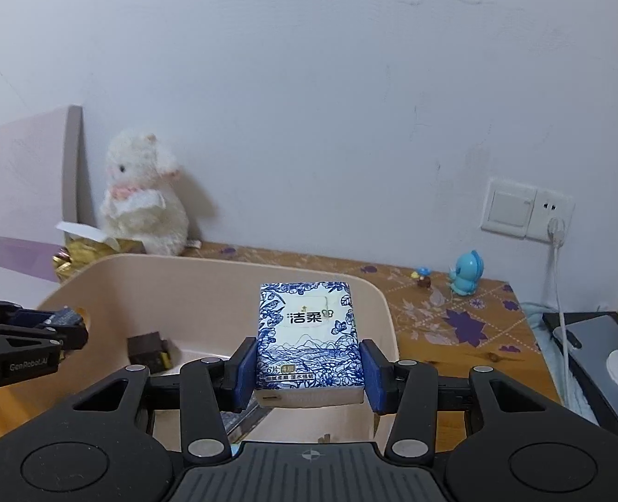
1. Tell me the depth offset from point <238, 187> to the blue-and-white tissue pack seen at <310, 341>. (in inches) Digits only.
-18.1
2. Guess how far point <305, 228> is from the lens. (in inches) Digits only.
23.6
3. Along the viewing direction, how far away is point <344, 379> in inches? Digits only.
4.8
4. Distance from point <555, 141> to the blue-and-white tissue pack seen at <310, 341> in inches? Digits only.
21.8
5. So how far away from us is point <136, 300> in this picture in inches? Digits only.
13.7
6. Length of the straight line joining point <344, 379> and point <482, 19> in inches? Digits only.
21.6
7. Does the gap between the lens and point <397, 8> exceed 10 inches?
yep
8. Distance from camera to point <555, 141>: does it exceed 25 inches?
nope
